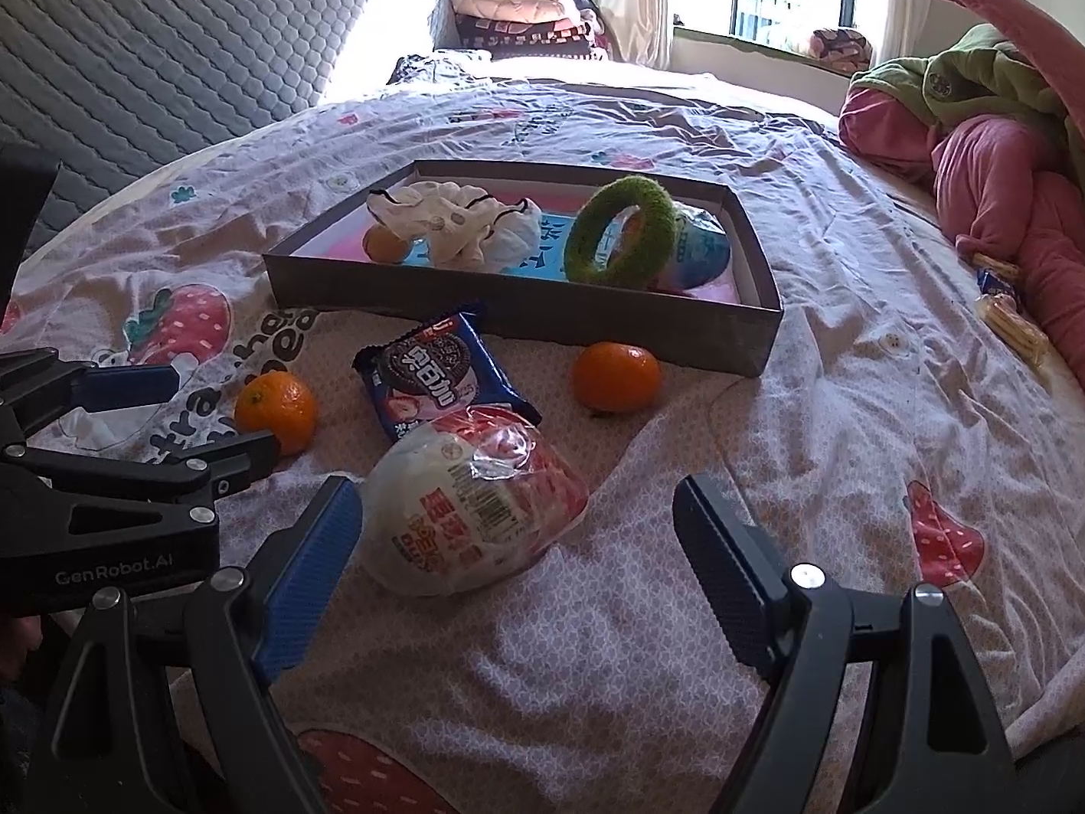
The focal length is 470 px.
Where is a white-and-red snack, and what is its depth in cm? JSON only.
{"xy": [472, 494], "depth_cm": 12.1}
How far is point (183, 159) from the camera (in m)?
0.600
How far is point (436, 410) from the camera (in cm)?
18.4
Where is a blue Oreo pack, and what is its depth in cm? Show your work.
Pixel: (438, 369)
Edge pixels: (377, 415), (498, 367)
Span in pixels = √((498 − 377)² + (415 − 367)²) = 130 px
Physical span ≈ 5.4 cm
Depth = focal length × physical span ÷ span in pixels = 470 × 5.4 ÷ 130 = 19.5 cm
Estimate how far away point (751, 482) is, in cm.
16.8
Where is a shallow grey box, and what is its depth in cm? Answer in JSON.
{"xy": [684, 331], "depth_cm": 21.6}
